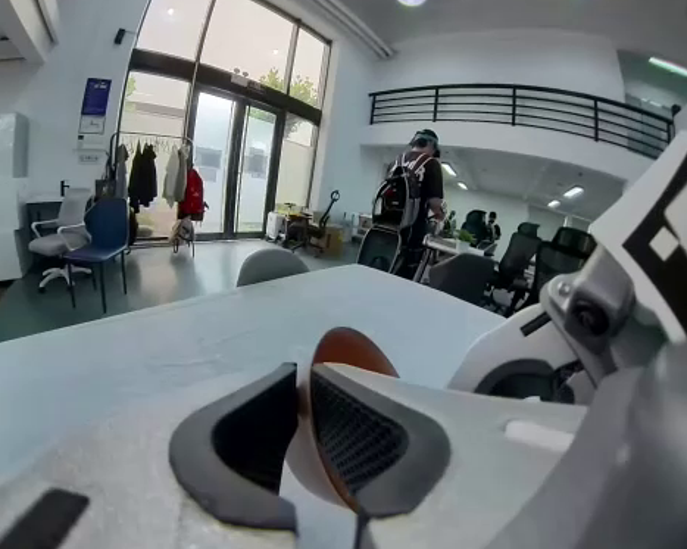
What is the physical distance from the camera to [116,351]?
0.741 ft

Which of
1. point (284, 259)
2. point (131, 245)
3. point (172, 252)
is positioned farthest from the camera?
point (172, 252)

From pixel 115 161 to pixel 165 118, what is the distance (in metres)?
0.97

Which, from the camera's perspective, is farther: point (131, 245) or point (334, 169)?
point (334, 169)

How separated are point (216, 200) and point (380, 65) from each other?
4945 millimetres

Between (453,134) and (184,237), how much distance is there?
5.02 metres

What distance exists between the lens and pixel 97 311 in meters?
1.05

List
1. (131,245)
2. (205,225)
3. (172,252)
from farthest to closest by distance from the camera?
(205,225) → (172,252) → (131,245)

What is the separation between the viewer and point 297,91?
3.37 metres

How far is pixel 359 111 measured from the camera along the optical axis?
419.8 centimetres

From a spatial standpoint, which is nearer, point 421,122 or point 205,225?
point 205,225

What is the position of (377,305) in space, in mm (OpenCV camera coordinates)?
(90, 82, 593)

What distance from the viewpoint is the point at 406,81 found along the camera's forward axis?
385.7 centimetres

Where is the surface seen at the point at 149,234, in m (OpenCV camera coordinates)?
(-2.656, -0.508, 2.315)

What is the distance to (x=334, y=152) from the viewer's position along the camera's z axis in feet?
13.31

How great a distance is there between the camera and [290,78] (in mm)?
3152

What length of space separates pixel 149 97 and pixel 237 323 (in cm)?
349.8

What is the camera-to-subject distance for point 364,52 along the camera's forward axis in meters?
3.77

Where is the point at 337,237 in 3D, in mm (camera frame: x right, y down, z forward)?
(-97, -655, 3918)

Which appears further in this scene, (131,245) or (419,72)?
(419,72)

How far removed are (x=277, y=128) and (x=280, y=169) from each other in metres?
0.77

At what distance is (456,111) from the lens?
141.68 inches

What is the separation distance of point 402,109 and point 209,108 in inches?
153.43
